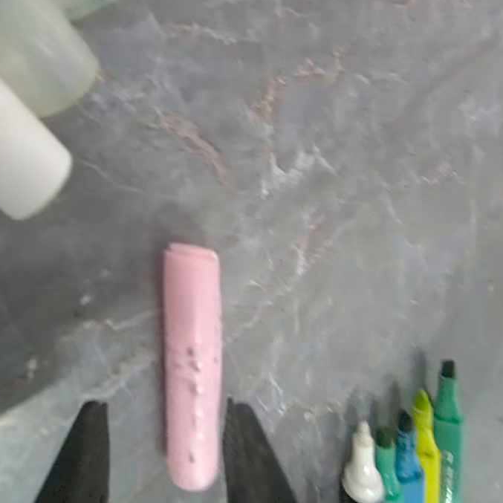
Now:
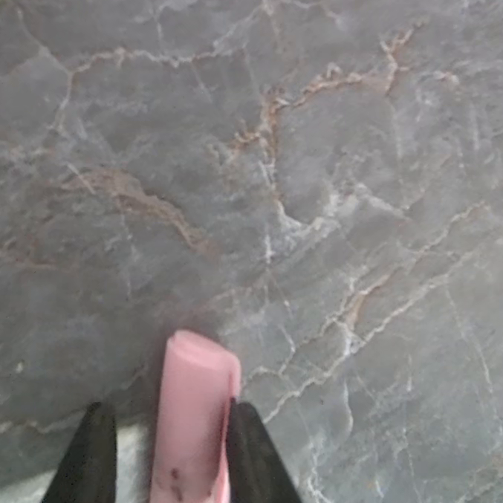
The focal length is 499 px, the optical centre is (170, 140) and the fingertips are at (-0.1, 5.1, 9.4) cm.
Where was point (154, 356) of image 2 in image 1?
[187, 268]
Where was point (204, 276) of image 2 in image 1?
[227, 205]
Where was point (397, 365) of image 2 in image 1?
[324, 284]
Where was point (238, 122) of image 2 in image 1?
[256, 91]
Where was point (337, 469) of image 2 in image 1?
[287, 364]
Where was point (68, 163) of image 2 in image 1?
[156, 106]
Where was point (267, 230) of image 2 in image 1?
[264, 175]
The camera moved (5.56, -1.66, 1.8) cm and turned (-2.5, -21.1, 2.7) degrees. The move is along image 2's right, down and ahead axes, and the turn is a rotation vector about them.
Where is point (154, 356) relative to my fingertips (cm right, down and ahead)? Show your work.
Same point in image 1: (187, 268)
Lens distortion: small
Corrected for the turn = (187, 268) rotated by (2.5, 21.1, -2.7) degrees = (387, 249)
Disparity in x = 387 - 154 = 233 px
Pixels from centre = 387 - 170 = 217 px
Depth = (focal length × move right - pixels from centre × move ahead) / disparity = (499 × 5.56 - 217 × 1.8) / 233 = (2774.44 - 390.6) / 233 = 2383.84 / 233 = 10.2 cm
Right of the camera ≈ -0.3 cm
Down from the camera ≈ 4.1 cm
From the fingertips = (right, down, depth) - fingertips = (-0.3, 4.1, 10.2) - (-0.1, 5.1, 9.4) = (-0.2, -1.0, 0.8) cm
Between the fingers? maybe
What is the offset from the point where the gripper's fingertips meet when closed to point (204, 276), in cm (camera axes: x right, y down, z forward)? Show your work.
Same point in image 1: (227, 205)
Lens distortion: small
Corrected for the turn = (227, 205) rotated by (2.5, 21.1, -2.7) degrees = (433, 181)
Disparity in x = 433 - 204 = 229 px
Pixels from centre = 433 - 170 = 263 px
Depth = (focal length × move right - pixels from centre × move ahead) / disparity = (499 × 5.56 - 263 × 1.8) / 229 = (2774.44 - 473.4) / 229 = 2301.04 / 229 = 10.0 cm
Right of the camera ≈ 0.7 cm
Down from the camera ≈ 2.5 cm
From the fingertips = (right, down, depth) - fingertips = (0.7, 2.5, 10.0) - (-0.1, 5.1, 9.4) = (0.8, -2.6, 0.6) cm
Between the fingers? no
